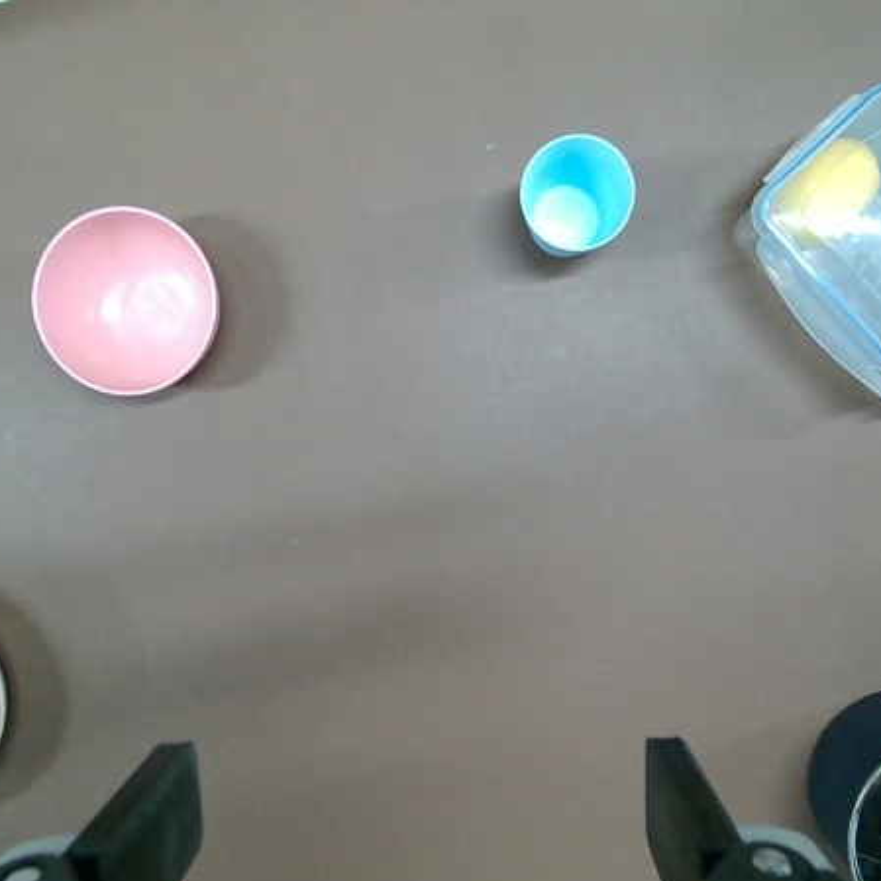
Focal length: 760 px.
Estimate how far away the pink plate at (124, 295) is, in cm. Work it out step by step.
True span ≈ 13.5 cm
Edge pixels: (61, 365), (188, 237)
Apparent span = √((188 - 61)² + (365 - 237)²) = 180 px
Distance from the camera = focal length × true span / apparent span = 760 × 13.5 / 180 = 57.0 cm
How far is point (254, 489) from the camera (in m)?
0.614
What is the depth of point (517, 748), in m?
0.627
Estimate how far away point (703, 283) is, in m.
0.592
